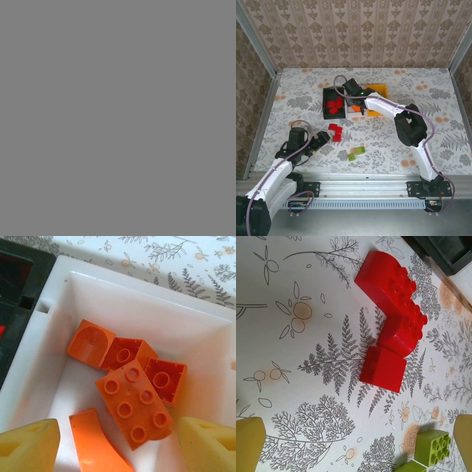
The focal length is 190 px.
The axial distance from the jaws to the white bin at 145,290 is 4.9 cm.
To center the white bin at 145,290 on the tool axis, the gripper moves 1.6 cm right and 5.8 cm up.
